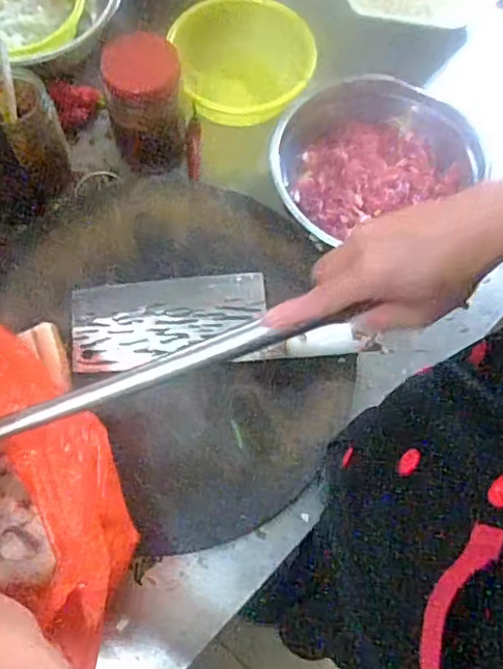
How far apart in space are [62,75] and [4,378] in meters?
0.428

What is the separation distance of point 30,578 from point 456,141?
65.4 centimetres

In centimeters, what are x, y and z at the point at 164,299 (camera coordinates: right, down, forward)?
(-9.5, -3.3, 61.6)

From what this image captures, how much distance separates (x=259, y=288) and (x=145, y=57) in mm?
260

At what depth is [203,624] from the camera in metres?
0.563

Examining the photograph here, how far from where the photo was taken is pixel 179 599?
561 mm

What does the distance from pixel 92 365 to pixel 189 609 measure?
261 millimetres

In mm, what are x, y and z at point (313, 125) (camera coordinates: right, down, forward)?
(69, -244, 725)

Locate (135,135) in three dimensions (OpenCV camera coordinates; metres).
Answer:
(-0.131, -0.214, 0.649)

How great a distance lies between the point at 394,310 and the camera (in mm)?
390

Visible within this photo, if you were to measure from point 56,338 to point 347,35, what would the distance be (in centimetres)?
59.8

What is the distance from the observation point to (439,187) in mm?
718

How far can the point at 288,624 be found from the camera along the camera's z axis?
21.65 inches

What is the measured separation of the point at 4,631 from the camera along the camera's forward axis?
13.36 inches

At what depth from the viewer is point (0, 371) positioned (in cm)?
47.8

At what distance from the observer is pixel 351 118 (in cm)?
73.0

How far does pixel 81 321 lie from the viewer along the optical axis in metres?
0.608

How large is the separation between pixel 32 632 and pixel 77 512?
0.125 metres
